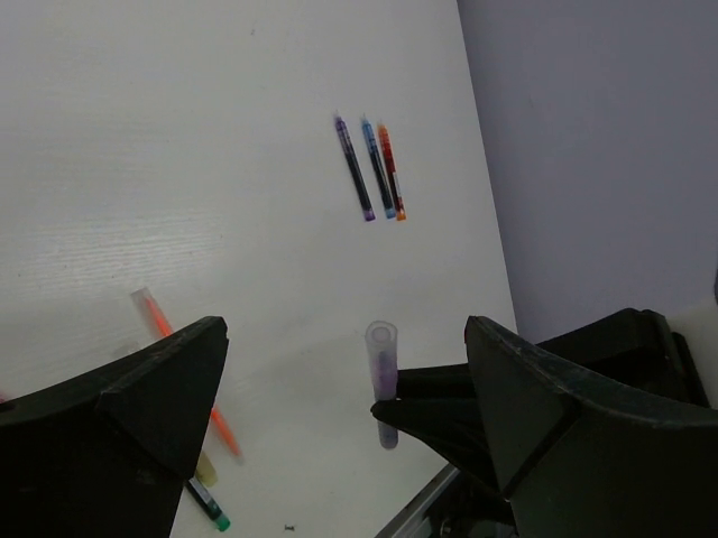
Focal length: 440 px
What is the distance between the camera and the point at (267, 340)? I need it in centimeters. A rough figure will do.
37 cm
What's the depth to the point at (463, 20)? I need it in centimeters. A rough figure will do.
76 cm
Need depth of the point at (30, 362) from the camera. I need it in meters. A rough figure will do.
0.25 m
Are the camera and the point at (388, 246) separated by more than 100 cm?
No
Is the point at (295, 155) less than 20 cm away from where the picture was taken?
No
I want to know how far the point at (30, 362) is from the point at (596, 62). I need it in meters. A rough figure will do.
0.77 m
